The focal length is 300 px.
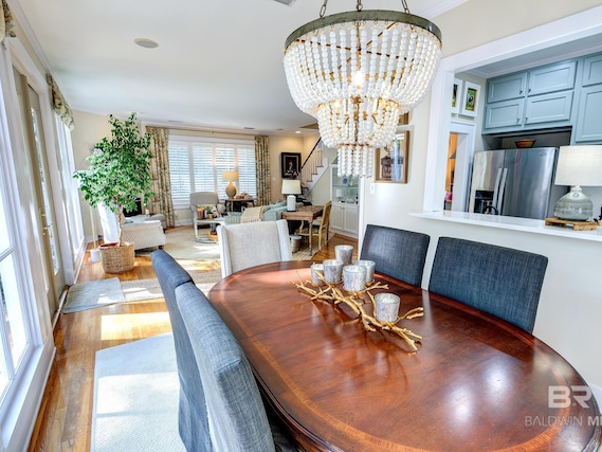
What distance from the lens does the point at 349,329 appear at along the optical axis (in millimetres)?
1211

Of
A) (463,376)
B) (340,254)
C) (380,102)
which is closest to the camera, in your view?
(463,376)

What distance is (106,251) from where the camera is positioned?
4.11 m

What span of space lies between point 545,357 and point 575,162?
1299 mm

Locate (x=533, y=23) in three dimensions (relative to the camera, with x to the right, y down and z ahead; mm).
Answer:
(1447, -1255, 1847)

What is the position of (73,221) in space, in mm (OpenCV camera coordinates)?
(-3520, -66, 4838)

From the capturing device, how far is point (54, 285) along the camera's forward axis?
3.00m

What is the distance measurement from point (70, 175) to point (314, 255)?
13.9 ft

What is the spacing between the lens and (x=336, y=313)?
1.36 metres

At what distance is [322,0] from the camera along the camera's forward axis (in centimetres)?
220

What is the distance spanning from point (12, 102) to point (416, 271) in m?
2.71

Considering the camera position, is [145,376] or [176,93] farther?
[176,93]

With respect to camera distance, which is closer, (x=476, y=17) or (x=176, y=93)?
(x=476, y=17)

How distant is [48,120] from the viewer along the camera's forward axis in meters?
3.53

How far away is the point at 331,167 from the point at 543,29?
5266 mm

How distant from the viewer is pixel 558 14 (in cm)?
174

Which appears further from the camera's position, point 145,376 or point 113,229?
point 113,229

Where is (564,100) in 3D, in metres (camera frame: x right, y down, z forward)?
(2.64, -1.26, 2.97)

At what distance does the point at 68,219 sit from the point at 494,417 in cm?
496

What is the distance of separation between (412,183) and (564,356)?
5.32ft

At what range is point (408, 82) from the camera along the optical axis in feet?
4.26

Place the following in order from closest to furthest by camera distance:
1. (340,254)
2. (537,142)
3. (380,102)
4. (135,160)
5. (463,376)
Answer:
1. (463,376)
2. (380,102)
3. (340,254)
4. (537,142)
5. (135,160)

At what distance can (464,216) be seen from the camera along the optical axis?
2.37 m
